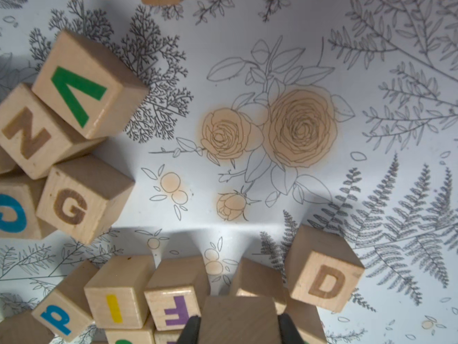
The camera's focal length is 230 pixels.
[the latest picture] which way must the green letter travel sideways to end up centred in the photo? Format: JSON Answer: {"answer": "right"}
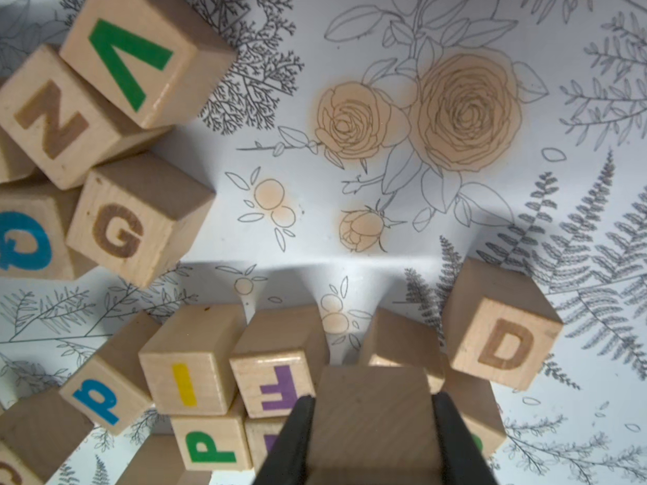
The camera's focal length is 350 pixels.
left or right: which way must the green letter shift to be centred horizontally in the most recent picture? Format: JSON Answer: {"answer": "right"}
